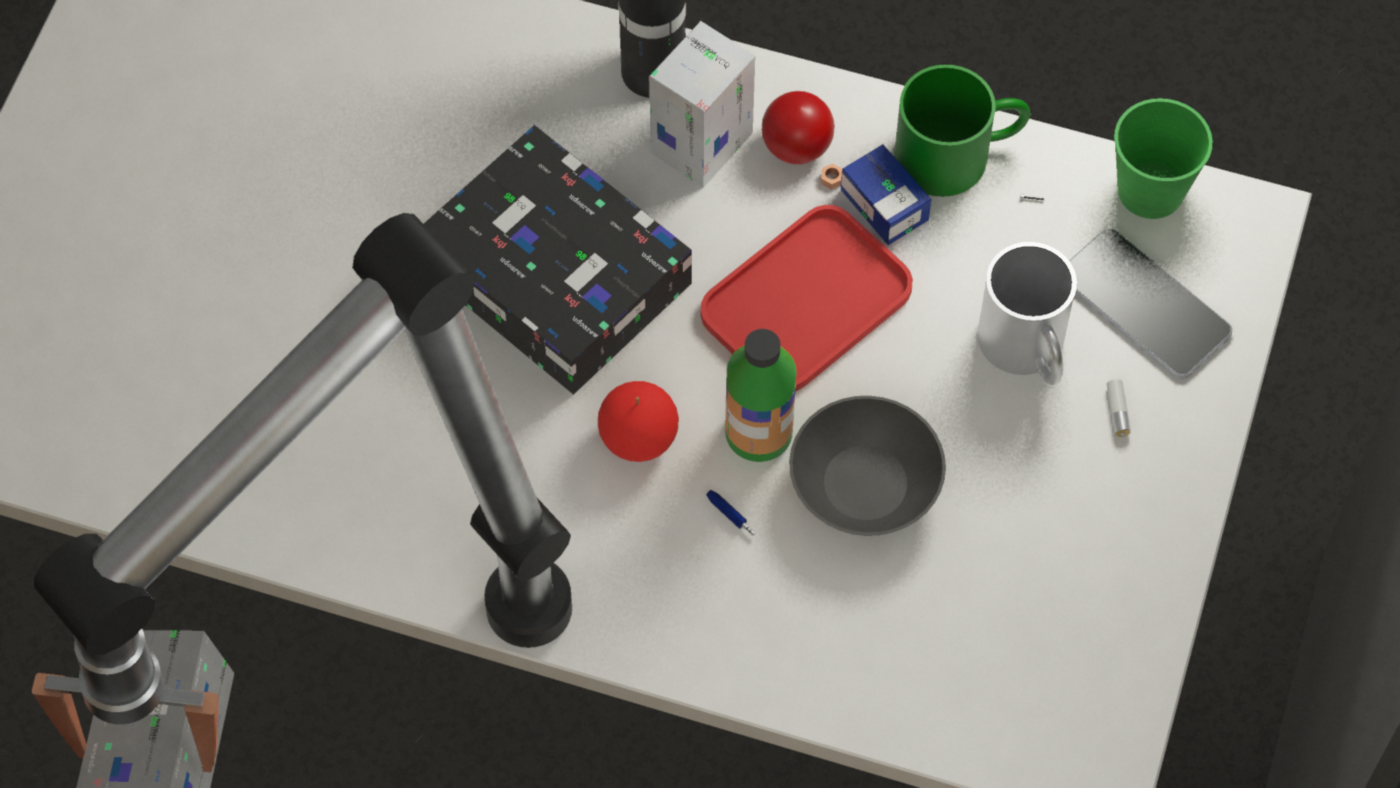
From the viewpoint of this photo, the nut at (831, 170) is 9.3ft away.
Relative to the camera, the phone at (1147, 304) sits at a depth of 9.0ft.
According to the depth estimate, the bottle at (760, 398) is 8.5ft from the camera.
